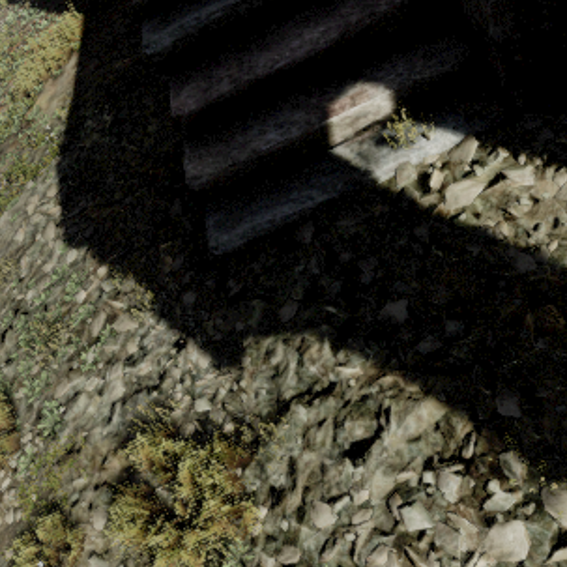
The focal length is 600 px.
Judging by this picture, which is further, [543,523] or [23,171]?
[23,171]

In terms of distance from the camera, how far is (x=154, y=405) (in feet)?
14.3

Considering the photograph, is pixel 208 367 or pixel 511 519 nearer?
pixel 511 519

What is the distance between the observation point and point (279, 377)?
406 centimetres

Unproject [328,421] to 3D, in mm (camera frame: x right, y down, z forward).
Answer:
(265, 846, 3745)

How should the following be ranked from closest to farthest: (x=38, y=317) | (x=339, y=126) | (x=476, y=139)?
(x=476, y=139) → (x=339, y=126) → (x=38, y=317)

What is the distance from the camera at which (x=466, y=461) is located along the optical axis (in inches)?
129

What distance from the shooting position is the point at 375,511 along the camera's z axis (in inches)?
133

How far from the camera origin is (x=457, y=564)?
3.05 meters

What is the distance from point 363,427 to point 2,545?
2.96m

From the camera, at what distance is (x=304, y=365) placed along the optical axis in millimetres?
4020

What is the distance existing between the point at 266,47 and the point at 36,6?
6998 mm

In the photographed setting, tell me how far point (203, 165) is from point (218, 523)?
8.78 ft

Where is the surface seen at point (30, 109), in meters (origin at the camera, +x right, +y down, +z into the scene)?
(-3.50, -2.41, 7.99)

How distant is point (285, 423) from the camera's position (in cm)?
383

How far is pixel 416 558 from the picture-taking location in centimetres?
311

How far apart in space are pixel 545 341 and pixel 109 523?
2.89 m

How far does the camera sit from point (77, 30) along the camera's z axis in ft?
27.1

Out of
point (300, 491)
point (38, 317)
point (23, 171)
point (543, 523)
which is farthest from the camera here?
point (23, 171)

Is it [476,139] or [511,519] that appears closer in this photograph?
[511,519]

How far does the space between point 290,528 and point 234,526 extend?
1.18 feet

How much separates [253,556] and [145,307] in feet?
7.46

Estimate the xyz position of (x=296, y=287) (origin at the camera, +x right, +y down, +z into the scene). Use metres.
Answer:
(0.08, 0.02, 4.36)
